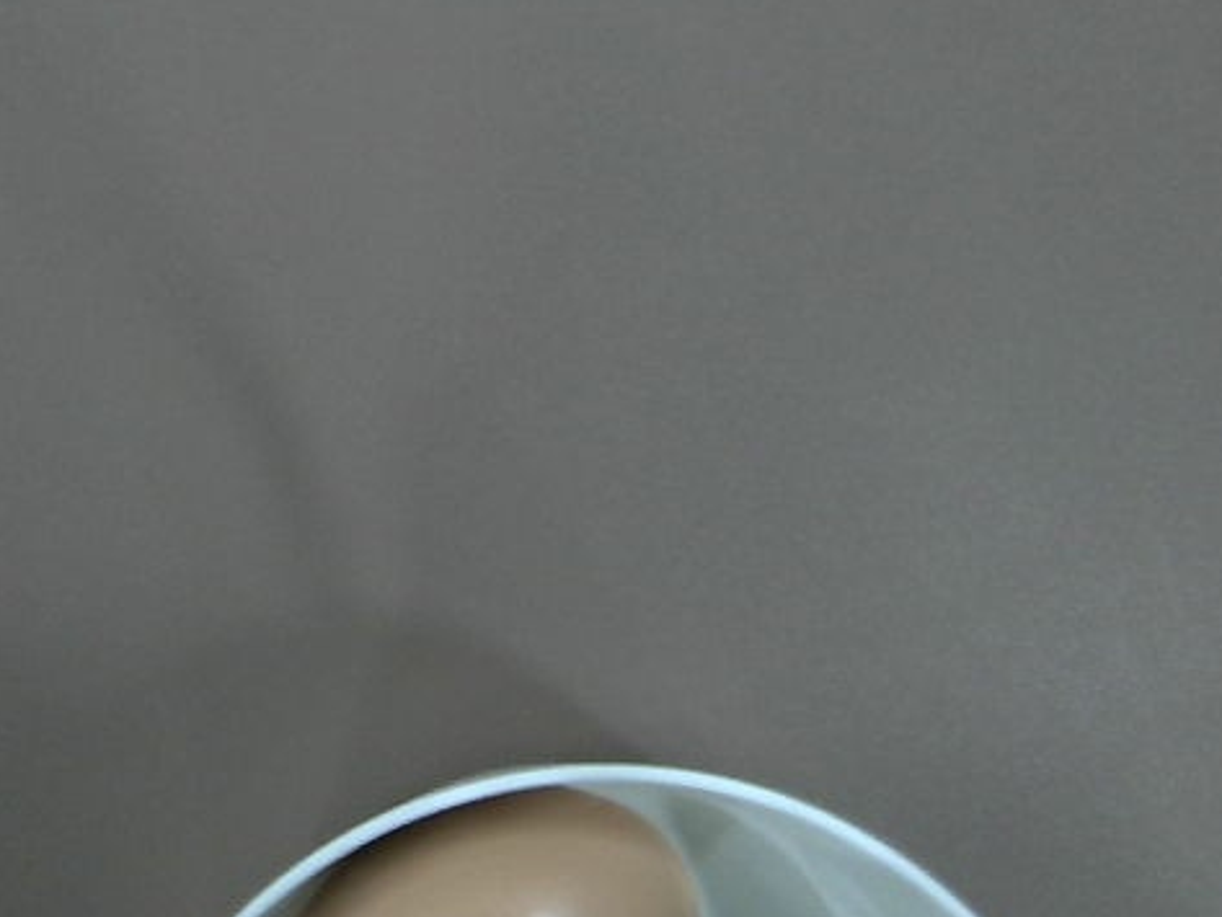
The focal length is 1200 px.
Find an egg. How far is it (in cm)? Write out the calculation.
Location: (546, 882)
Endpoints: (324, 883), (693, 883)
Size in pixels = 693 − 324 = 369 px
Real size ≈ 5.0 cm
Distance from the camera = focal length × real size / size in pixels = 1200 × 5.0 / 369 = 16.3 cm
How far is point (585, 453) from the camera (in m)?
0.188
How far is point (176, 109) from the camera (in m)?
0.184
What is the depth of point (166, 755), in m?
0.182
